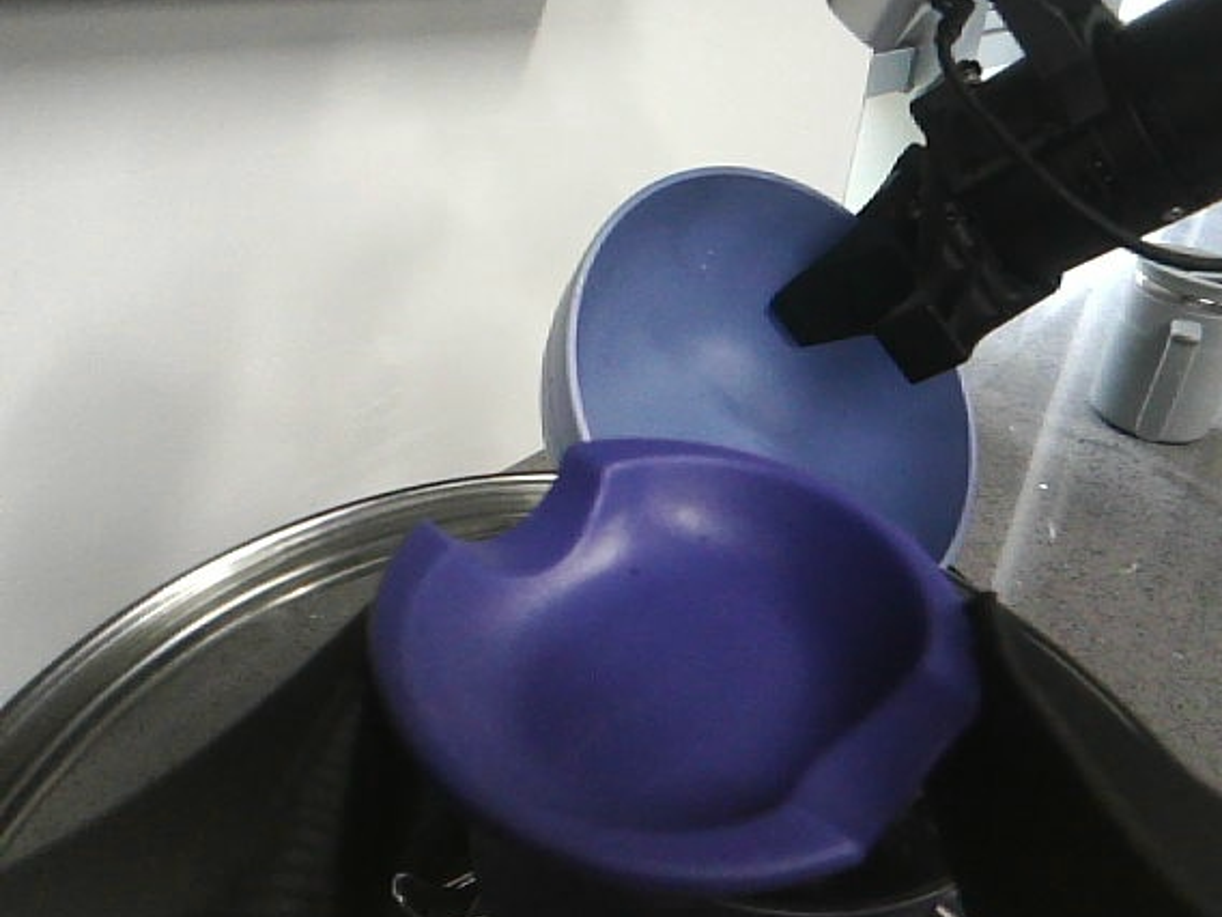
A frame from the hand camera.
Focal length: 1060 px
is the blue bowl @ (x=695, y=679) thinner than 0.03 m across
Yes or no? Answer: no
Could you estimate how far the blue bowl @ (x=695, y=679) is from the camera? Answer: From where the picture was taken, the blue bowl @ (x=695, y=679) is about 0.105 m away.
